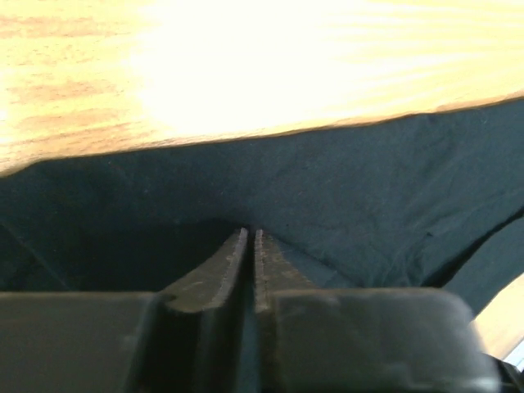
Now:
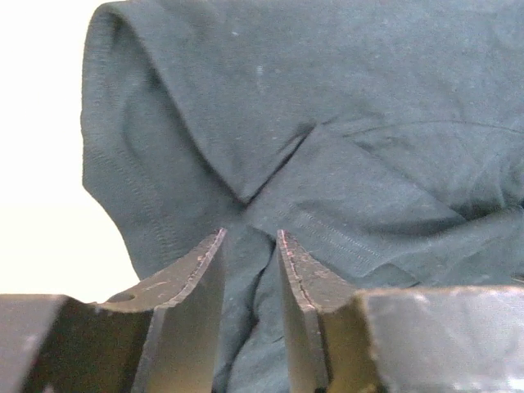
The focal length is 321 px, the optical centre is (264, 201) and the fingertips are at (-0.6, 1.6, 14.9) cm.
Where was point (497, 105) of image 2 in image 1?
[401, 212]
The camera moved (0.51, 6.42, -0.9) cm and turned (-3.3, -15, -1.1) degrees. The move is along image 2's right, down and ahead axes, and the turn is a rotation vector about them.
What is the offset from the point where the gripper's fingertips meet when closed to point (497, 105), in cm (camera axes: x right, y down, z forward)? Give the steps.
Match in image 1: (401, 212)
Lens distortion: small
Without the rotation = (401, 212) rotated by (3.3, 15, 1.1) degrees = (516, 198)
Parallax in y = 198 - 105 = 93 px
Pixels from centre = 198 - 201 = -3 px
Depth = (focal length * move down - pixels from centre * move ahead) / parallax = (321 * 6.42 - (-3) * (-0.9)) / 93 = (2060.82 - 2.7) / 93 = 2058.12 / 93 = 22.1 cm
Right of the camera ≈ 16.2 cm
Down from the camera ≈ -6.7 cm
Offset = (right, down, depth) - fingertips = (16.2, -6.7, 22.1) - (-0.6, 1.6, 14.9) = (16.8, -8.3, 7.2) cm
Is that point where the fingertips would close? no
